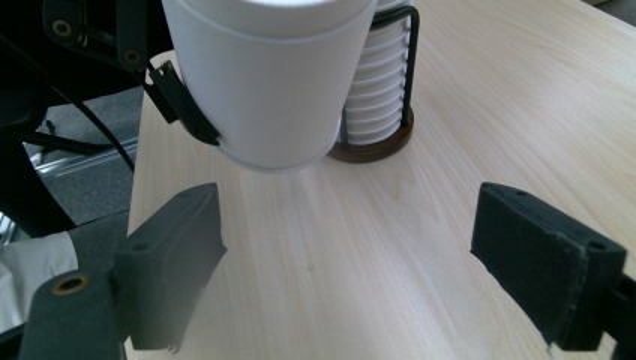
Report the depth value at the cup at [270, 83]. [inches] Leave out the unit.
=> 4.6
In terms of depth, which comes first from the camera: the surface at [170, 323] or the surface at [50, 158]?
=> surface at [170, 323]
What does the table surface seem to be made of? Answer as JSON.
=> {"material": "wood"}
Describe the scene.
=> A pale tabletop is seen between two dark gripper jaws. Near the top is a large white cup with a black gripping part against its side, and behind it a ribbed white stack sits in a black wire holder with a brown base. Dark objects and a grey floor show at the left.
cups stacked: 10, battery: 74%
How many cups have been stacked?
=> 10 cups have been stacked.
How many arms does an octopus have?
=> An octopus has eight arms.
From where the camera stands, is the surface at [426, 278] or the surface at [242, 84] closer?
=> surface at [242, 84]
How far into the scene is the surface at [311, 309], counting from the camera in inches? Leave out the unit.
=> 9.1
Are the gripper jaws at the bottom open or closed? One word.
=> Open
